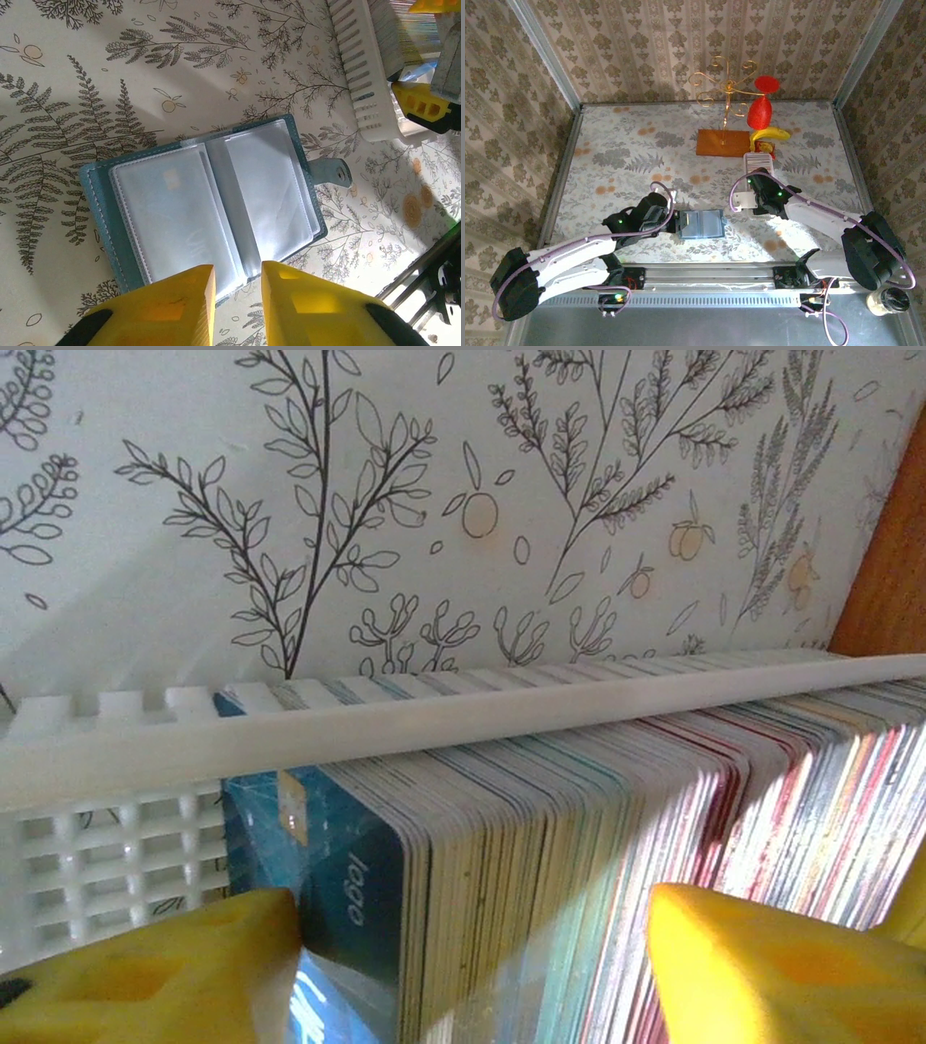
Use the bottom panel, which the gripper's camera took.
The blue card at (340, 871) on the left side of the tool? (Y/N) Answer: Y.
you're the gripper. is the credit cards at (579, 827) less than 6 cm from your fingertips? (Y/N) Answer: Y.
